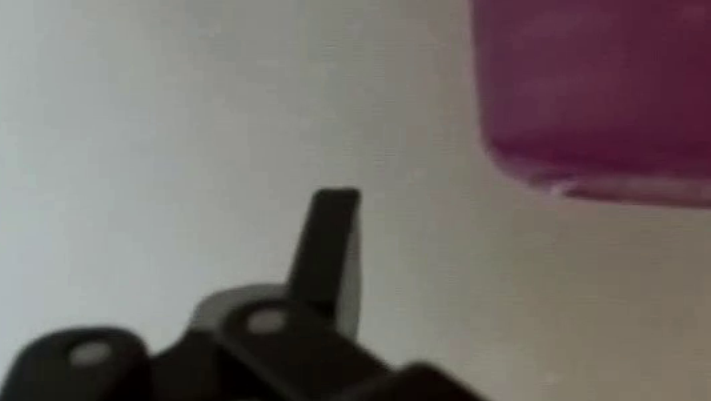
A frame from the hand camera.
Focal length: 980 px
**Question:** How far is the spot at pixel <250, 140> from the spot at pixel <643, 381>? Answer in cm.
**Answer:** 9.8 cm

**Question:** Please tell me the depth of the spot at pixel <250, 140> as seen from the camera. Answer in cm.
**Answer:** 20.0 cm

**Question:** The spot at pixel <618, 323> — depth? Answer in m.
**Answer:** 0.208 m

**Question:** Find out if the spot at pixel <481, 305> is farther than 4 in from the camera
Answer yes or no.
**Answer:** yes

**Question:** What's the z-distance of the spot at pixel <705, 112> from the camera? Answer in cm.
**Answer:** 9.9 cm

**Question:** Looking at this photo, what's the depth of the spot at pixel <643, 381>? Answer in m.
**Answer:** 0.210 m

